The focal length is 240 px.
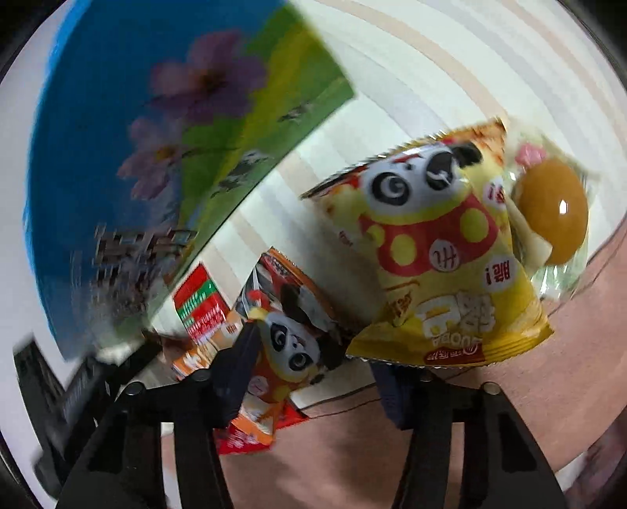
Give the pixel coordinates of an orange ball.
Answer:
(553, 211)

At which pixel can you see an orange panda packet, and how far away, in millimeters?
(290, 348), 117 millimeters

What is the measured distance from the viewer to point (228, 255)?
0.484 feet

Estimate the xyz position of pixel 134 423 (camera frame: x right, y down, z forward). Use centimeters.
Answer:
(-5.9, 5.1, 5.0)

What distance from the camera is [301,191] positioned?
11.9 cm

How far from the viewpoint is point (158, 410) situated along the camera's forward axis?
2.28 inches

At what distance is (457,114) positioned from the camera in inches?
3.07

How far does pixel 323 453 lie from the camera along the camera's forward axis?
0.487 ft

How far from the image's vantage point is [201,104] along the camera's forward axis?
5.5 cm

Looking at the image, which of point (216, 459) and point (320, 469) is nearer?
point (216, 459)

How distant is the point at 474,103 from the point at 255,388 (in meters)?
0.178

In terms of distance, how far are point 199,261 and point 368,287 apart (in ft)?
0.377

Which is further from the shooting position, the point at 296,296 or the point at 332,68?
the point at 296,296

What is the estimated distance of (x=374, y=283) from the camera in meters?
0.112

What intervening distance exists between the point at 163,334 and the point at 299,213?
6.92 inches

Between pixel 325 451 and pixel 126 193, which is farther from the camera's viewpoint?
pixel 325 451

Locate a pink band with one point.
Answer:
(352, 461)

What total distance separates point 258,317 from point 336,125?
4.11 inches

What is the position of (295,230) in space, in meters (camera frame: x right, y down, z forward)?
(-0.009, -0.019, 0.124)

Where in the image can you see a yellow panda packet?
(438, 258)

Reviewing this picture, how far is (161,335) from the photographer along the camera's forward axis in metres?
0.187
